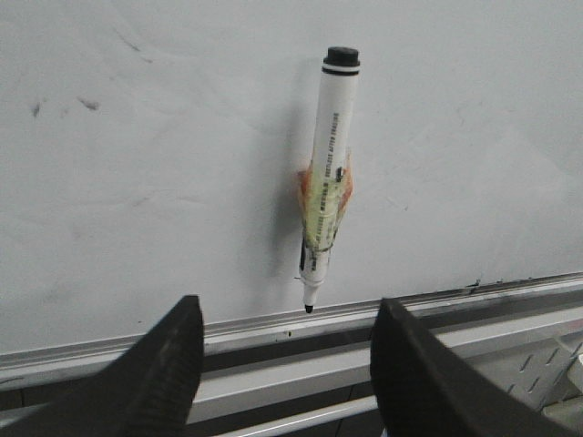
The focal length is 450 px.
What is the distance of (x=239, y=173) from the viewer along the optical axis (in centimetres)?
20.8

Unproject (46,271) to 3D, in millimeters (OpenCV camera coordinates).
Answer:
(-106, 31, 196)

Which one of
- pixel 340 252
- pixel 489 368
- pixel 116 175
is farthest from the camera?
pixel 489 368

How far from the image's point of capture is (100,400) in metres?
0.068

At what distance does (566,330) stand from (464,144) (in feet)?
0.900

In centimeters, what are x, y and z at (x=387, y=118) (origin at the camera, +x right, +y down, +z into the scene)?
(4.8, -4.1, 22.6)

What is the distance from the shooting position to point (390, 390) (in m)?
0.099

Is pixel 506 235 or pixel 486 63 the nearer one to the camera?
pixel 486 63

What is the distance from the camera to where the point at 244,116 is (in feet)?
0.643

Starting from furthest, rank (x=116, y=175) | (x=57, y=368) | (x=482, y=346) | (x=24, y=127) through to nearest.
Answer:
1. (x=482, y=346)
2. (x=57, y=368)
3. (x=116, y=175)
4. (x=24, y=127)

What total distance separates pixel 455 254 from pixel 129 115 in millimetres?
226

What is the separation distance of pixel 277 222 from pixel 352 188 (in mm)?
45

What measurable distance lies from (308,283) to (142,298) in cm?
8.2

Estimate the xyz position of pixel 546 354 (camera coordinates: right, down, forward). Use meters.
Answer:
(0.256, 0.155, 0.457)

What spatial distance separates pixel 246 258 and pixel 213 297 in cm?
2.8

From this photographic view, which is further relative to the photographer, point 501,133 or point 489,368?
point 489,368

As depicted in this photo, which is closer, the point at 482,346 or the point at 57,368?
the point at 57,368

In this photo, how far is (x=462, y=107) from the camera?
0.241m

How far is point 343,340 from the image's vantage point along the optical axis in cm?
30.7

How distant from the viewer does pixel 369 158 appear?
233mm

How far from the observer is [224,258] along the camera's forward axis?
0.229 m

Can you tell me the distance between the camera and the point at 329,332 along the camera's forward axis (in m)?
0.285

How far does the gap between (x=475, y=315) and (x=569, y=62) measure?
0.192 m
